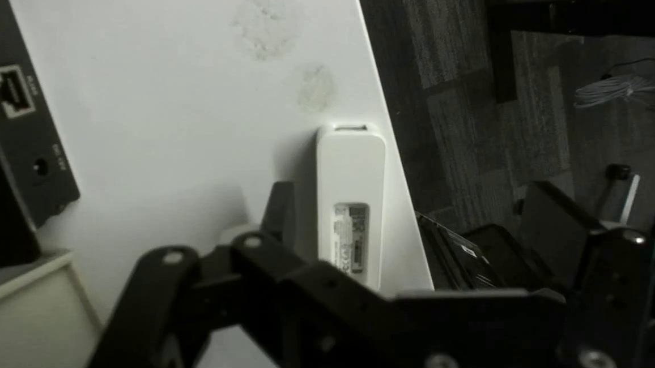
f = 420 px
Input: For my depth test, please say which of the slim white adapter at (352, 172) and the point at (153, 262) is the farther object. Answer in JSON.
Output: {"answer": "slim white adapter at (352, 172)"}
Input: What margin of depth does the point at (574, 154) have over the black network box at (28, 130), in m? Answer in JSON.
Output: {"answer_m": 1.48}
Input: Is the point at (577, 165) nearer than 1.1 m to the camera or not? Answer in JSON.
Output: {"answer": false}
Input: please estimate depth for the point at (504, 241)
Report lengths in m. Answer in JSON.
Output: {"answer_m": 1.79}
